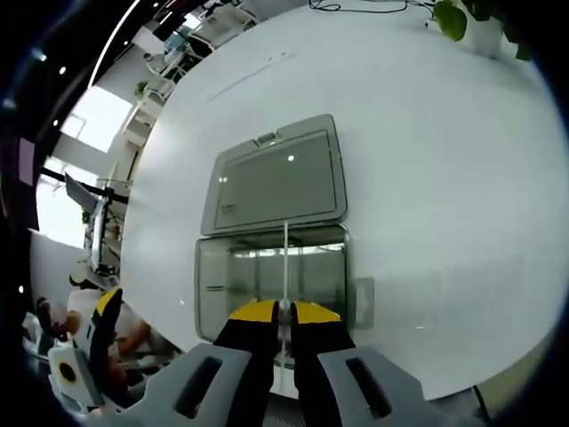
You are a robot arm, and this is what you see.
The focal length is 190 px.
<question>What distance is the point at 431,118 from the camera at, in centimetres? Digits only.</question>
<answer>14.2</answer>
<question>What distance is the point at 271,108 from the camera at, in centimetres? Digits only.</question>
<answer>26.1</answer>
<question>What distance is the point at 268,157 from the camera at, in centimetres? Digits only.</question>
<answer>20.1</answer>
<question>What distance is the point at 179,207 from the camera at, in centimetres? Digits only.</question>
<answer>31.7</answer>
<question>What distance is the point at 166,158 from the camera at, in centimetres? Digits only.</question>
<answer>42.4</answer>
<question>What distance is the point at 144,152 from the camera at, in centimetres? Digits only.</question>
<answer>61.2</answer>
